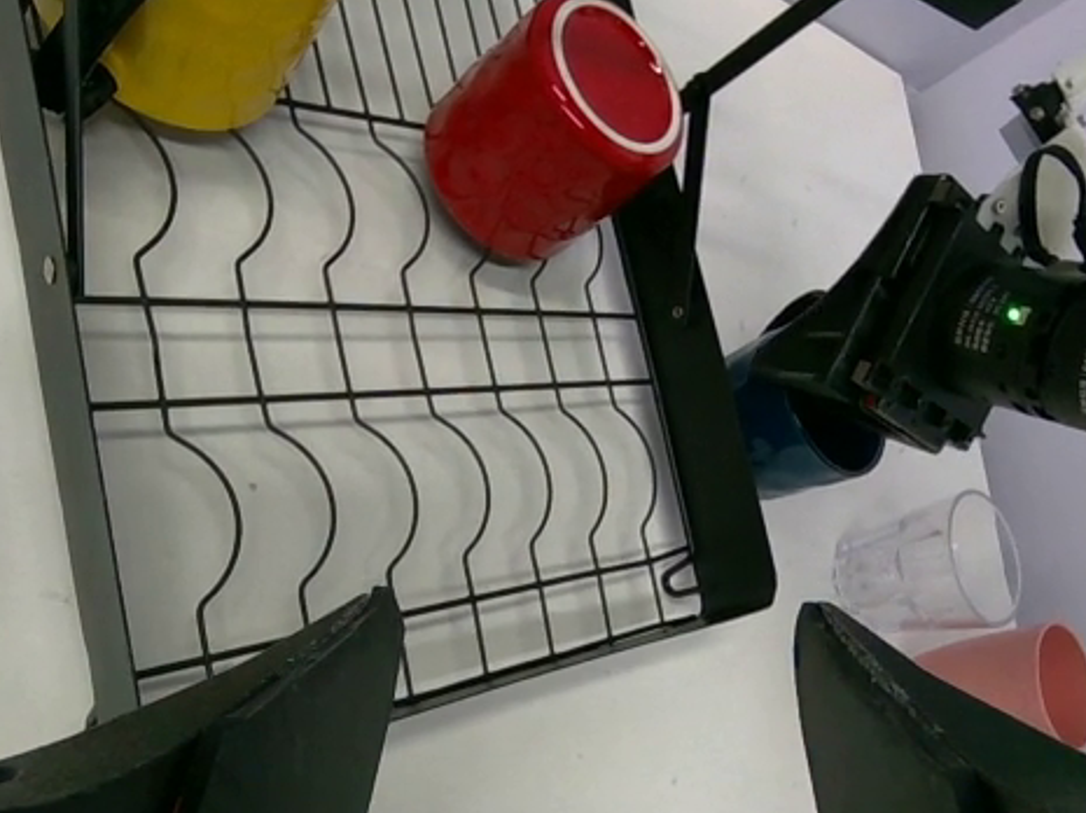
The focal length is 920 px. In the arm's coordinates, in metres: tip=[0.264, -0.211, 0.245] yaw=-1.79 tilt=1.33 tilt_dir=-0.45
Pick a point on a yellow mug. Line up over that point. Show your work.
Yellow mug: at (197, 29)
Where the gripper would land: (158, 731)
Offset right in the image ~ -0.053 m (as if seen from straight overhead; perspective puts the point's pixel right of the landing spot)
Offset up in the image ~ 0.210 m
Image right, in the arm's axes = (cos(yaw), sin(yaw)) = (cos(-1.79), sin(-1.79)) = (-0.217, -0.976)
Image up, in the arm's axes = (-sin(yaw), cos(yaw)) = (0.976, -0.217)
Move = offset right * image right + offset up * image up = -0.053 * (-0.217, -0.976) + 0.210 * (0.976, -0.217) = (0.216, 0.006) m
Goal = tip + move = (0.264, -0.211) + (0.216, 0.006) = (0.480, -0.205) m
Distance to move = sqrt(0.216**2 + 0.006**2) = 0.216 m
Lined up before the move (within 0.02 m)? 0.216 >= 0.02, so no
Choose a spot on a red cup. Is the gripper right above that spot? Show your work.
Red cup: at (566, 117)
Where the gripper would land: (158, 731)
Offset right in the image ~ 0.073 m
Offset up in the image ~ 0.233 m
Image right, in the arm's axes = (cos(yaw), sin(yaw)) = (cos(-1.79), sin(-1.79)) = (-0.217, -0.976)
Image up, in the arm's axes = (-sin(yaw), cos(yaw)) = (0.976, -0.217)
Move = offset right * image right + offset up * image up = 0.073 * (-0.217, -0.976) + 0.233 * (0.976, -0.217) = (0.212, -0.122) m
Goal = tip + move = (0.264, -0.211) + (0.212, -0.122) = (0.476, -0.333) m
Distance to move = sqrt(0.212**2 + (-0.122)**2) = 0.245 m
Lined up (within 0.02 m)? 0.245 >= 0.02, so no
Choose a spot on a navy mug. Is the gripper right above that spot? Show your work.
Navy mug: at (804, 445)
Where the gripper would land: (158, 731)
Offset right in the image ~ 0.248 m
Offset up in the image ~ 0.156 m
Image right, in the arm's axes = (cos(yaw), sin(yaw)) = (cos(-1.79), sin(-1.79)) = (-0.217, -0.976)
Image up, in the arm's axes = (-sin(yaw), cos(yaw)) = (0.976, -0.217)
Move = offset right * image right + offset up * image up = 0.248 * (-0.217, -0.976) + 0.156 * (0.976, -0.217) = (0.098, -0.276) m
Goal = tip + move = (0.264, -0.211) + (0.098, -0.276) = (0.362, -0.487) m
Distance to move = sqrt(0.098**2 + (-0.276)**2) = 0.293 m
Lined up (within 0.02 m)? 0.293 >= 0.02, so no
